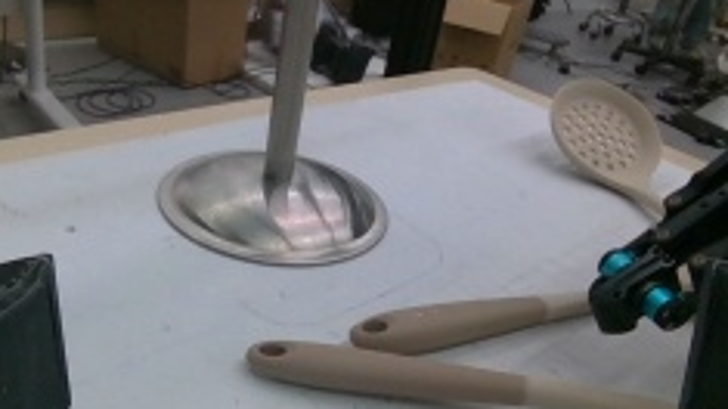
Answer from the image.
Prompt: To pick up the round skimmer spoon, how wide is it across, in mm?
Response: 102

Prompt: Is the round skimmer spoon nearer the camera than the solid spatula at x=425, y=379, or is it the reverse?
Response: solid spatula

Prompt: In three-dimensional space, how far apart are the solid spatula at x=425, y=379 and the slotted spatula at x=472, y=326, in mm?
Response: 57

